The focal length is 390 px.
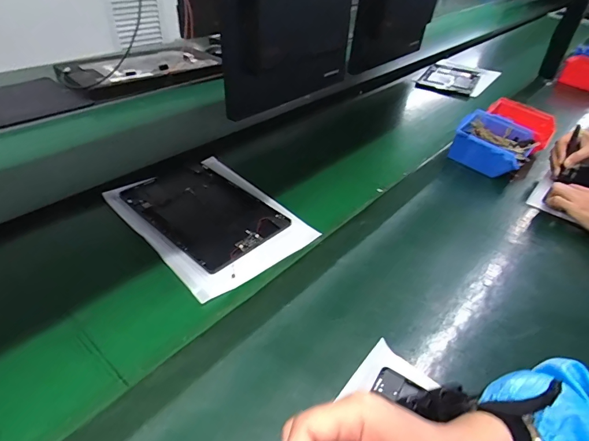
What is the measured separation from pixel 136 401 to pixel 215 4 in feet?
2.075

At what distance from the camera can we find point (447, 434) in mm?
243

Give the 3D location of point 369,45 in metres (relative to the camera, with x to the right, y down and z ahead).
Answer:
(0.213, -0.499, 1.103)

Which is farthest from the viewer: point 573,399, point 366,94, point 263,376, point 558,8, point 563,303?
point 558,8

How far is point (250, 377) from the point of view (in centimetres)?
40.0

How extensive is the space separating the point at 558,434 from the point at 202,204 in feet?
1.705

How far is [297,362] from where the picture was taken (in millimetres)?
419

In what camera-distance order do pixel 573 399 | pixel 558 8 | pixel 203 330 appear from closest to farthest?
pixel 573 399 → pixel 203 330 → pixel 558 8

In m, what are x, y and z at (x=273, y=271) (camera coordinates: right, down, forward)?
(-0.028, 0.068, 0.523)

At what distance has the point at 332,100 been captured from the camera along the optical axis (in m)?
1.006

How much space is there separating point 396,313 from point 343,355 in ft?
0.305

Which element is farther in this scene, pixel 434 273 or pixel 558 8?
pixel 558 8

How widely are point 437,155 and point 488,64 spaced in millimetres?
482

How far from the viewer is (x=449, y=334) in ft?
1.492

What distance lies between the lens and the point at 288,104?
0.842 meters

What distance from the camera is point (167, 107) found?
2.993 ft

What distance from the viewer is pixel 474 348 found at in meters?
0.440

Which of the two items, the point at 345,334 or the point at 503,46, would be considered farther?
the point at 503,46

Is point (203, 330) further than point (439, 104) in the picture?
No

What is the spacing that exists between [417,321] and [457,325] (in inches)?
1.86

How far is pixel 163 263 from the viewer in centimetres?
51.8

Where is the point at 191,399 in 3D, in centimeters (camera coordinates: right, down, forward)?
(-10.0, 17.4, 37.5)
